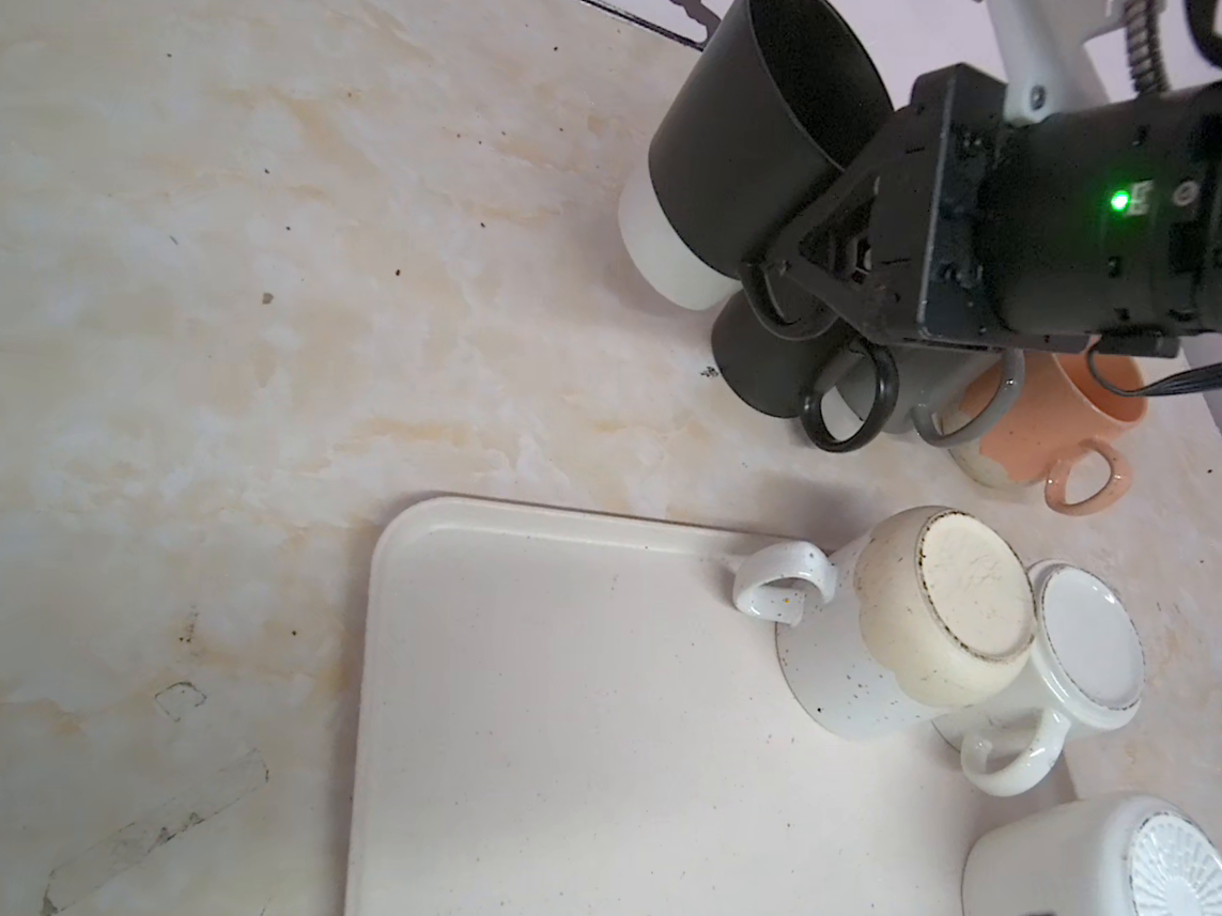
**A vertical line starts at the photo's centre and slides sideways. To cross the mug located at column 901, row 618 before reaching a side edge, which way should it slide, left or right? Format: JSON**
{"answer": "right"}

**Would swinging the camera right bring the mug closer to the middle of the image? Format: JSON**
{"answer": "yes"}

